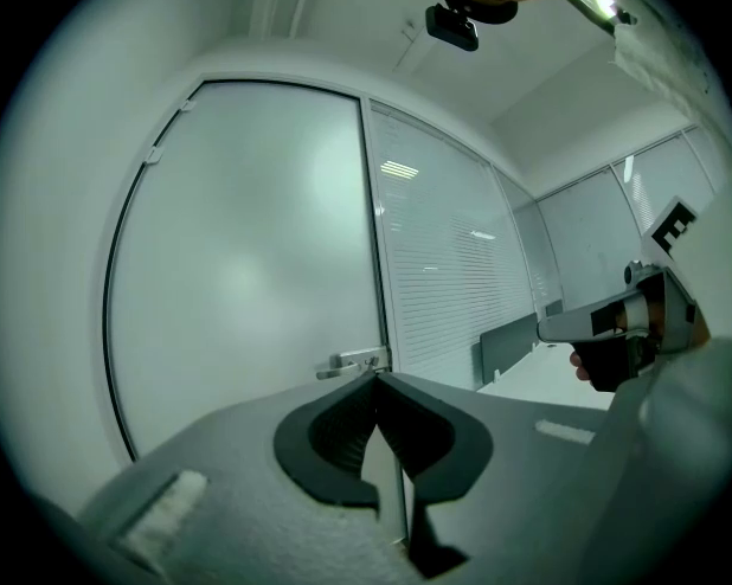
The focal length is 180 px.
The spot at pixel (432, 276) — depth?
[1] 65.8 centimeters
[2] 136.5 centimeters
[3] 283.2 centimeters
1
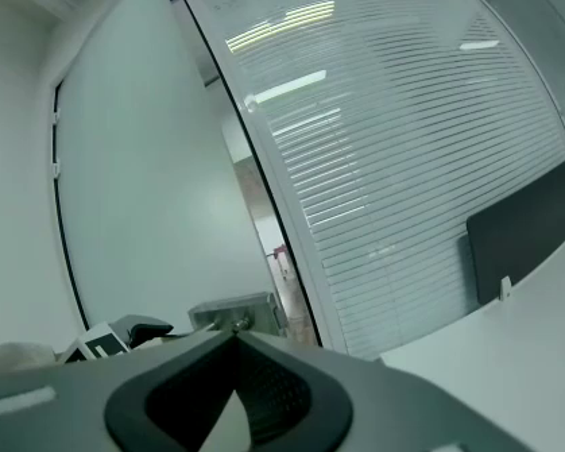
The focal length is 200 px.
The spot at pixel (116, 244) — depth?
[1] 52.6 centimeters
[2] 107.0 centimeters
1
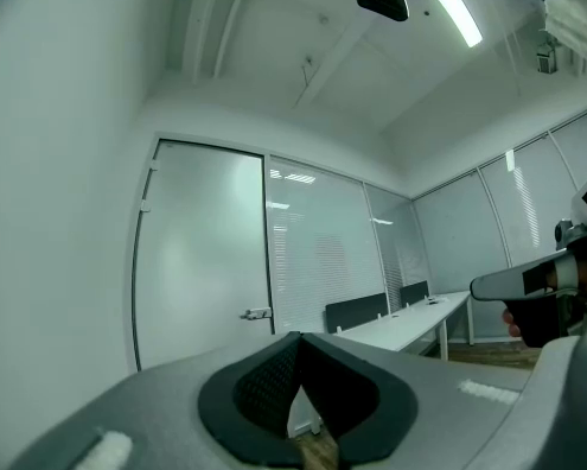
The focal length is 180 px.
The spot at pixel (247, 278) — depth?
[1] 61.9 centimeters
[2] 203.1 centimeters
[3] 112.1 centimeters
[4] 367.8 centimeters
3
